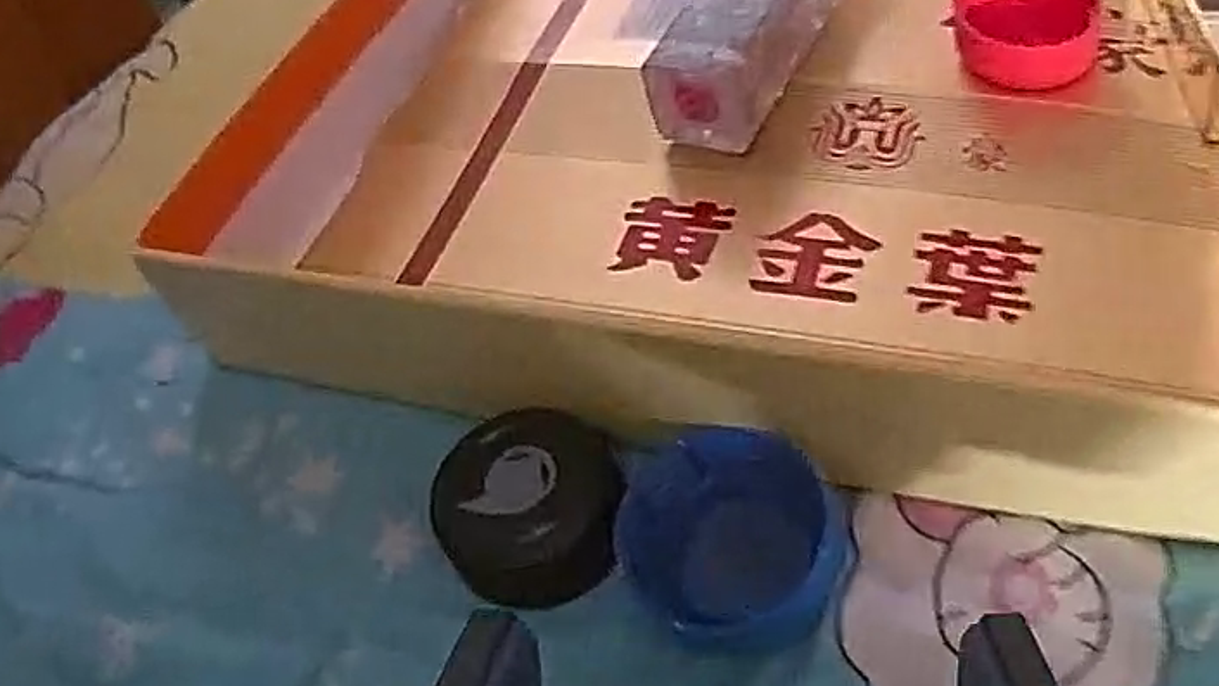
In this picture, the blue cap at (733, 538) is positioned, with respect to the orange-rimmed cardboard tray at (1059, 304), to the left.
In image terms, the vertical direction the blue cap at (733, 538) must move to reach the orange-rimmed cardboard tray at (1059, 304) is up.
